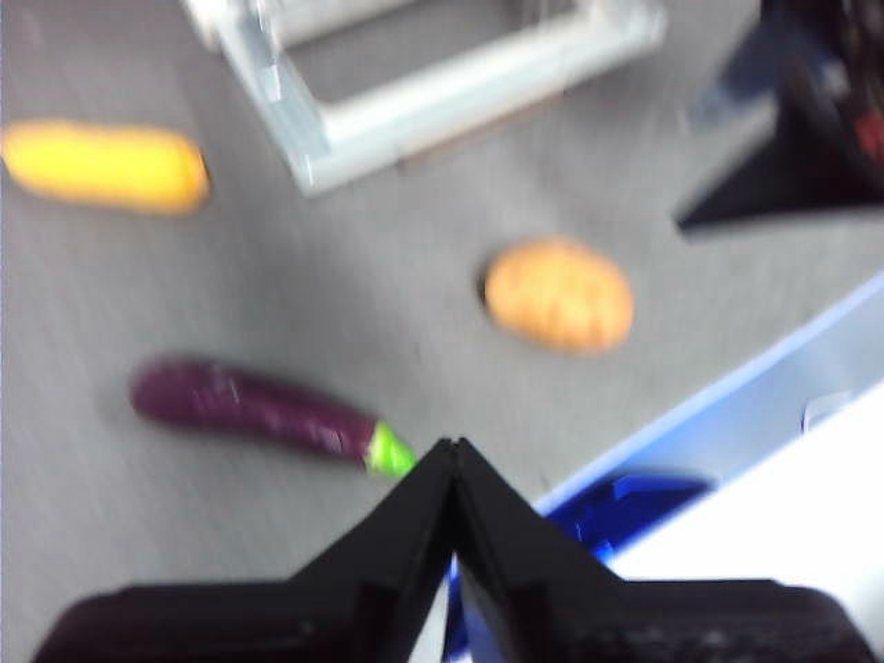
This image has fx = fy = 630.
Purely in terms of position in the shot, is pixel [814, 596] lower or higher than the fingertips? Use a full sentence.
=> In the shot, pixel [814, 596] appears lower than the fingertips.
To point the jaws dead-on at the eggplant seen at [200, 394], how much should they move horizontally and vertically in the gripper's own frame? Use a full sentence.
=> Aligning the claw with the eggplant seen at [200, 394] in the end effector's frame takes 14.0 centimeters left and 8.3 centimeters down.
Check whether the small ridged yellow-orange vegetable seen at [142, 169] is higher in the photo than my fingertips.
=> Yes.
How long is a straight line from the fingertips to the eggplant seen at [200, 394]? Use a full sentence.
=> The gap between the jaw tips and the eggplant seen at [200, 394] is about 26.5 centimeters.
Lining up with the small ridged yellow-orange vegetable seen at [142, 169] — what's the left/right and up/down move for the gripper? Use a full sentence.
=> To center the small ridged yellow-orange vegetable seen at [142, 169] on the tool axis, the gripper moves 20.0 centimeters left and 2.7 centimeters up.
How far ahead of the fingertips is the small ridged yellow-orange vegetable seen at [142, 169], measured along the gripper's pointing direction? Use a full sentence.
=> Depth-wise, along the approach, the small ridged yellow-orange vegetable seen at [142, 169] lies in front of the fingers by 31.2 centimeters.
